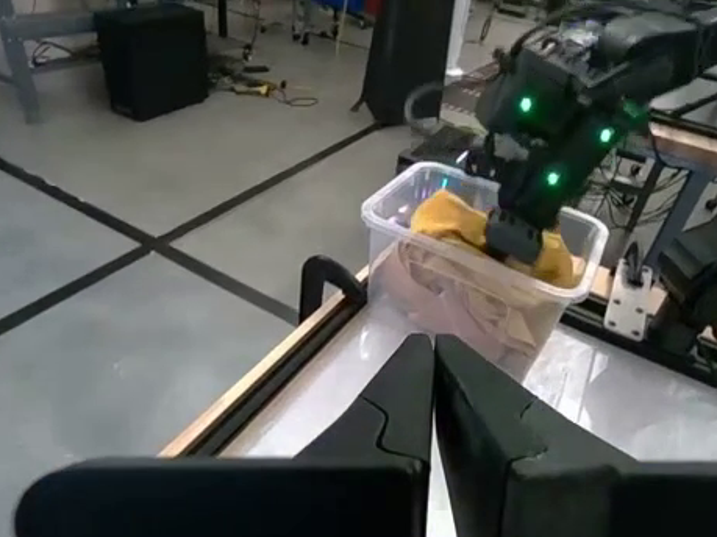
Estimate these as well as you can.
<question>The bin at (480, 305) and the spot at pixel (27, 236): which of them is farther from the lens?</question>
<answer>the spot at pixel (27, 236)</answer>
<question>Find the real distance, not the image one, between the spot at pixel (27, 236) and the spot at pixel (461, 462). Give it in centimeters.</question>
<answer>about 247.4 cm</answer>
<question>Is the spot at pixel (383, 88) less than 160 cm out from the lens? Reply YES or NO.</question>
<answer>NO</answer>
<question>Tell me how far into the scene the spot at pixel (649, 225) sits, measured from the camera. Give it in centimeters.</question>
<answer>about 246.3 cm</answer>
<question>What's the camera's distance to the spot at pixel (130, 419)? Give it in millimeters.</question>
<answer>about 1482 mm</answer>
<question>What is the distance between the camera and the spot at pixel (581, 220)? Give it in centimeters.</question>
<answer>about 58.3 cm</answer>
